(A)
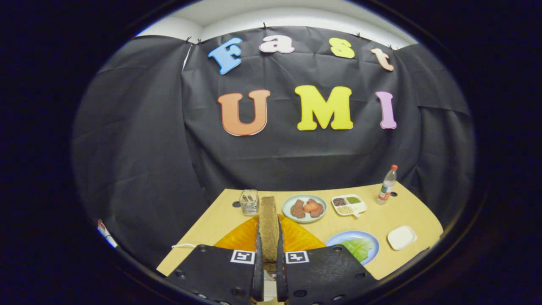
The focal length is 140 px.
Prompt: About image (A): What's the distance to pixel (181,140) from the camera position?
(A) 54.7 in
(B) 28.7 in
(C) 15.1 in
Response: B

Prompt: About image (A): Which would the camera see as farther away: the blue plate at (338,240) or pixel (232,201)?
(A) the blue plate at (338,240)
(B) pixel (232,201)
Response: B

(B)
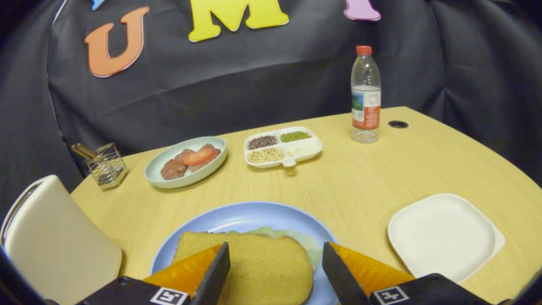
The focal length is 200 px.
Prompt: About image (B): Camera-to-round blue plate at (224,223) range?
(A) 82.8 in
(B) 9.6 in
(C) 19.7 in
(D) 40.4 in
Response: B

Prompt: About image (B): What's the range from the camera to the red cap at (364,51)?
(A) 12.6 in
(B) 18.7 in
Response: A

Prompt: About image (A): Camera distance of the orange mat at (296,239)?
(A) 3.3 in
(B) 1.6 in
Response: A

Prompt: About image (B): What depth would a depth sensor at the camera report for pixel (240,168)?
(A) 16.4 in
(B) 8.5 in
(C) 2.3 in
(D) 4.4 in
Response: A

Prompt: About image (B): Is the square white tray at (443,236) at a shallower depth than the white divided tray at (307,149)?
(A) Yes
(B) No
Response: A

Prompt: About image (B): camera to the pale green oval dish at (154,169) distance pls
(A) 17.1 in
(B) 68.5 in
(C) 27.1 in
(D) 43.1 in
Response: A

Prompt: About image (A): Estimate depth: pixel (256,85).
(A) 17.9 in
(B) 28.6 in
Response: B

